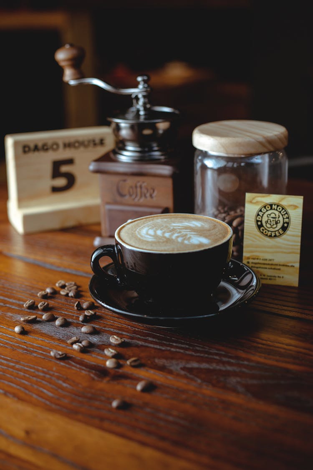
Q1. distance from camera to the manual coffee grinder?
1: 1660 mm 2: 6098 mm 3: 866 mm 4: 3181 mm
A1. 3: 866 mm

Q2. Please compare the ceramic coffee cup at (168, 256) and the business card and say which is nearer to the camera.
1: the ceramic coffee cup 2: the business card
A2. 1: the ceramic coffee cup

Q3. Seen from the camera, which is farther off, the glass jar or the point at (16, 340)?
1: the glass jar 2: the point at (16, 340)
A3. 1: the glass jar

